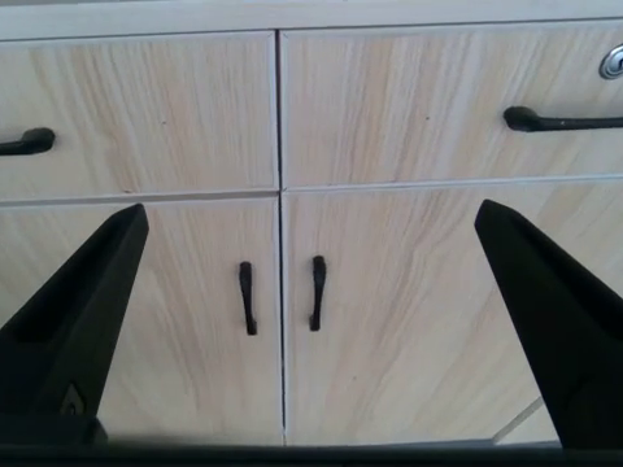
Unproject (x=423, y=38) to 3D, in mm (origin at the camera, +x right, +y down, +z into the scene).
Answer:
(75, -131, 289)

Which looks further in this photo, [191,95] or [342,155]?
[342,155]

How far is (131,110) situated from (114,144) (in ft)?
0.120

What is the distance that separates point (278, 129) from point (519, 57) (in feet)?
0.585

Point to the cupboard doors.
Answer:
[279,299]

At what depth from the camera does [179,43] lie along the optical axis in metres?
0.260

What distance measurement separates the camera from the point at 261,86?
0.970 ft

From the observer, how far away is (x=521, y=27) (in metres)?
0.289

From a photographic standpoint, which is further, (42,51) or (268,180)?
(268,180)

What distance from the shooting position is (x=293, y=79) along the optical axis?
0.974 feet

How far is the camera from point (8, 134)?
0.964 feet

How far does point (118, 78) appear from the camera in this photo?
0.271m

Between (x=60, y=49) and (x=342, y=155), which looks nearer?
(x=60, y=49)

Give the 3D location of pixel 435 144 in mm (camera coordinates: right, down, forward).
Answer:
(104, -76, 368)

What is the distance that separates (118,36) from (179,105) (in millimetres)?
59

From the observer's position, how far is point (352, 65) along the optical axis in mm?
296

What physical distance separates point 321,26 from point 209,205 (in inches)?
7.25

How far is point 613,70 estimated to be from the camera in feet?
1.064
